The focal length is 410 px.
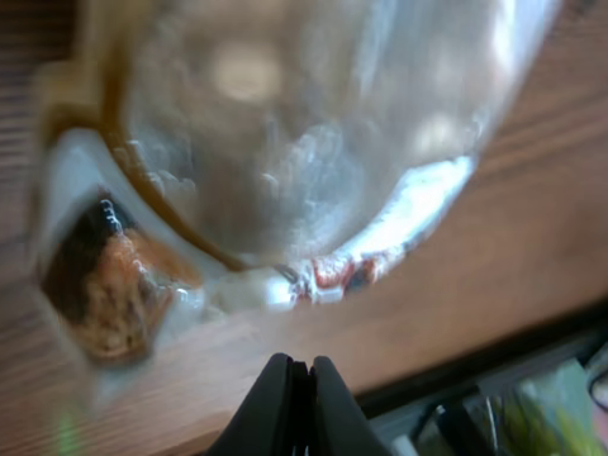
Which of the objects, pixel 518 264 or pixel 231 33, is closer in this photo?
pixel 231 33

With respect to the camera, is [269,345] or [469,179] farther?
[269,345]

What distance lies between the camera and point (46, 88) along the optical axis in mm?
91

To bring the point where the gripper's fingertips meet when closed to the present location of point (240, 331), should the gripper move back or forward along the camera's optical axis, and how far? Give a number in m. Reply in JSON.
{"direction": "forward", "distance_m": 0.083}

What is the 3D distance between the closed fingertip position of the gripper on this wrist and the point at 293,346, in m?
0.109

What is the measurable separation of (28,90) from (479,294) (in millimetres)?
235

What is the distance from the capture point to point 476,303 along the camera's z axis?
0.816 ft

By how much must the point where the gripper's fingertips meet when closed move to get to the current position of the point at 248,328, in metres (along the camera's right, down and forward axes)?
(-0.022, 0.010, 0.084)

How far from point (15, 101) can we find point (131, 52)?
0.092 feet

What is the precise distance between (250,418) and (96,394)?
13.7 centimetres

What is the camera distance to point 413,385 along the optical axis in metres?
0.290

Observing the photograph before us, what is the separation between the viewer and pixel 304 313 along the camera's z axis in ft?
0.613

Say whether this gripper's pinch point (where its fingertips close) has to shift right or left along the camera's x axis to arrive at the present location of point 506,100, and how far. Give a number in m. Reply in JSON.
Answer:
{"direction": "right", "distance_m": 0.073}

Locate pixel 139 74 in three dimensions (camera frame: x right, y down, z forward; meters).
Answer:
(-0.037, -0.035, 0.092)

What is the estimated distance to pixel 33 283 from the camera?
4.82 inches

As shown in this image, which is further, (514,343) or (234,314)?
(514,343)

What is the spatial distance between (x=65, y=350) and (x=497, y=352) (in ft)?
0.960

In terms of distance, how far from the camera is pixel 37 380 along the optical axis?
151mm

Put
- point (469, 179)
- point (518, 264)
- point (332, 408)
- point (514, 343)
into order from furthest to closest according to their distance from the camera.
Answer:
point (514, 343), point (518, 264), point (469, 179), point (332, 408)

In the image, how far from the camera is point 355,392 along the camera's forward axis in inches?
10.61

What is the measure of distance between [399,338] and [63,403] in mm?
171

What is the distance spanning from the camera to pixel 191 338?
0.168m

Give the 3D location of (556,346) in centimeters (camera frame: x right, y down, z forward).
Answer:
(20.4, 9.6, 33.1)

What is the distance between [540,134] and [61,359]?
204mm

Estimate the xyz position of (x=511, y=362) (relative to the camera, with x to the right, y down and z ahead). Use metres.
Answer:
(0.158, 0.103, 0.313)

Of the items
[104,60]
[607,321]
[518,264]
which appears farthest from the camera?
[607,321]

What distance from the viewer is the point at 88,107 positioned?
9.3cm
